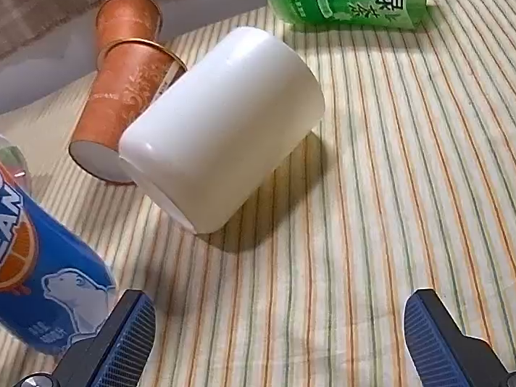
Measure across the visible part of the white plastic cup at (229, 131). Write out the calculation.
Real span ≈ 6.7 cm
Endpoints: (176, 81), (272, 171)
Span in the image = sqrt((272 - 176)^2 + (171 - 81)^2) = 132 px
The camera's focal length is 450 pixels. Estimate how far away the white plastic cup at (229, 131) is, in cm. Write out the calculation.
Depth = focal length * real span / span in the image = 450 * 6.7 / 132 = 22.8 cm
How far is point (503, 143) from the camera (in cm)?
21.2
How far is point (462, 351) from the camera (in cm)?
8.4
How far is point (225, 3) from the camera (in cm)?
45.1
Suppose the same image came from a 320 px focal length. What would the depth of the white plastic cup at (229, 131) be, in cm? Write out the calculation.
Depth = focal length * real span / span in the image = 320 * 6.7 / 132 = 16.2 cm
